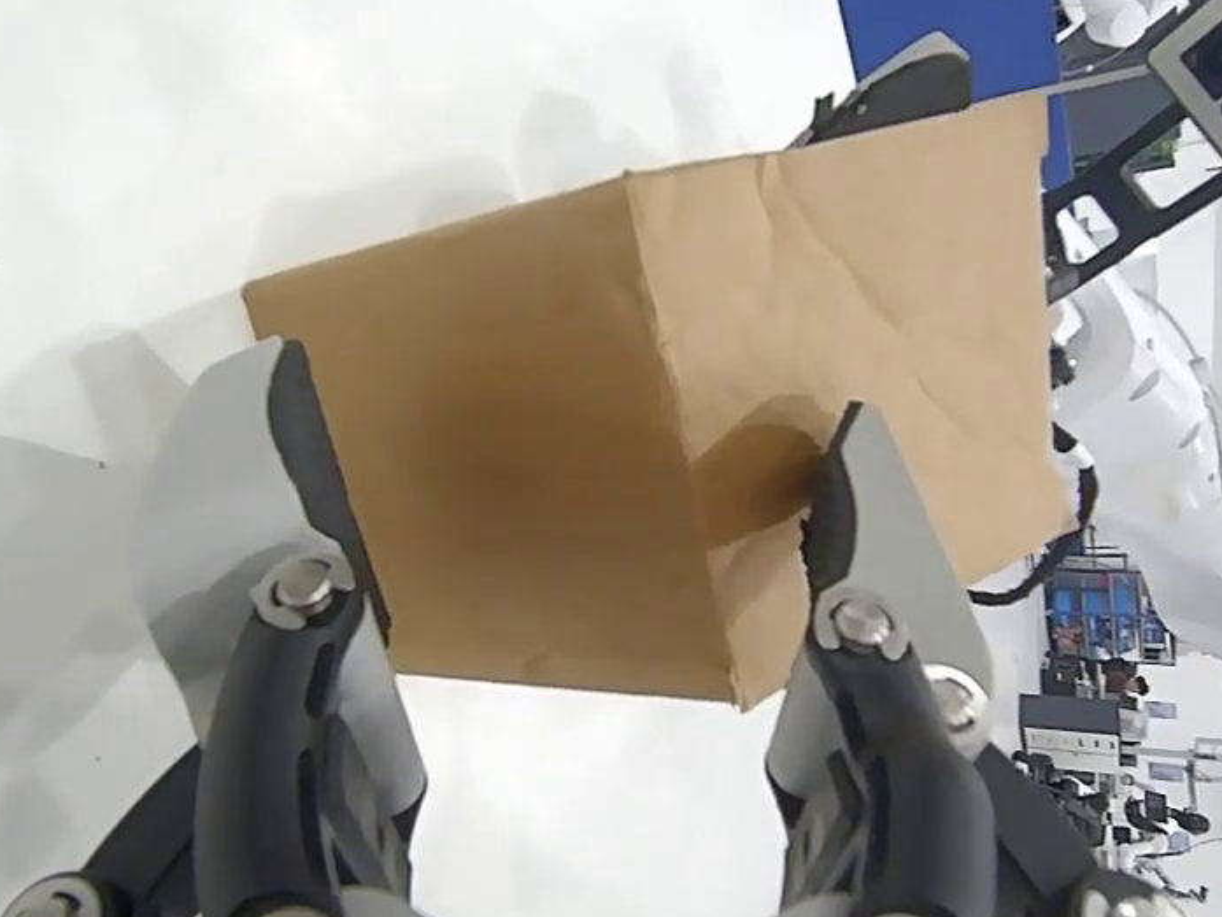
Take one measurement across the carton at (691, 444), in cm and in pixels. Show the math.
Actual span ≈ 7.4 cm
Endpoints: (638, 173), (743, 708)
Apparent span = √((743 − 638)² + (708 − 173)²) = 545 px
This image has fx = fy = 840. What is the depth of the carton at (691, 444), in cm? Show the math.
Depth = focal length × actual span ÷ apparent span = 840 × 7.4 ÷ 545 = 11.4 cm
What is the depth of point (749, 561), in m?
0.115
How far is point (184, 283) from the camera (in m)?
0.143
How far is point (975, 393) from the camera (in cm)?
14.7
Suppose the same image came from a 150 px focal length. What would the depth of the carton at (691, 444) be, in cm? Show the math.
Depth = focal length × actual span ÷ apparent span = 150 × 7.4 ÷ 545 = 2.0 cm
